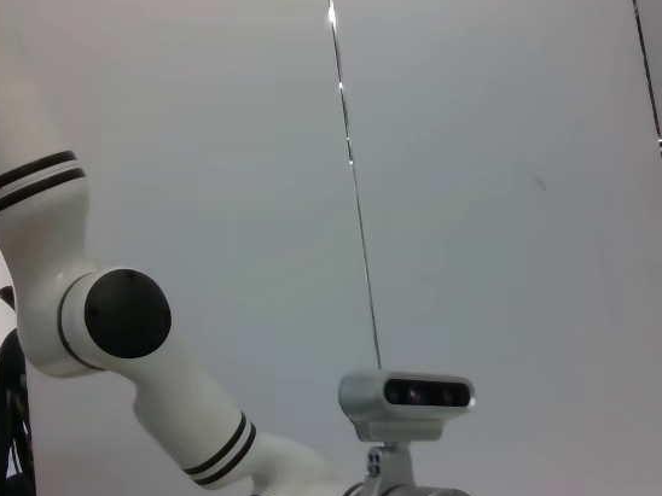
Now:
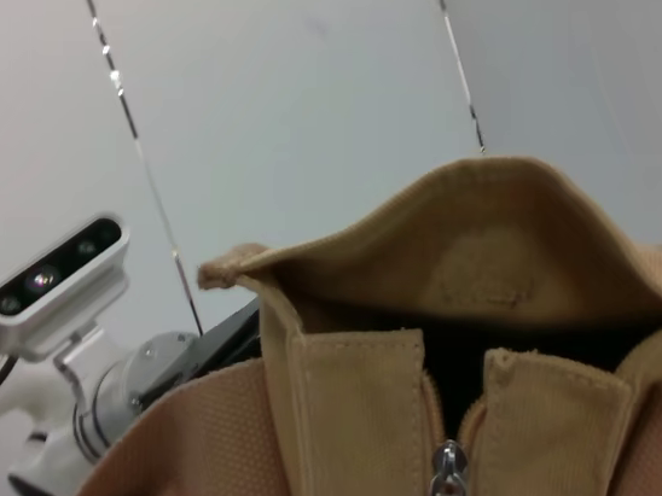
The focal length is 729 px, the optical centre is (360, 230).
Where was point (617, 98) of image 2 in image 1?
out of view
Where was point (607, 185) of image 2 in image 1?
out of view
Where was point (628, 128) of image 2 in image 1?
out of view
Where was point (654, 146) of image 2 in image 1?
out of view
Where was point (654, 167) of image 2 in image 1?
out of view
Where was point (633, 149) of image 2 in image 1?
out of view
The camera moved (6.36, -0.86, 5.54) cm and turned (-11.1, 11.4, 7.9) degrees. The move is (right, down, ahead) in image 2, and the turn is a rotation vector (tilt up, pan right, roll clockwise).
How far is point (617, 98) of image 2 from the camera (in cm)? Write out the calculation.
Match in image 1: out of view, so can't triangulate
Estimated depth ≈ 68.6 cm
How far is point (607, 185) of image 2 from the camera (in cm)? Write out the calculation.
Match in image 1: out of view, so can't triangulate
Estimated depth ≈ 73.3 cm
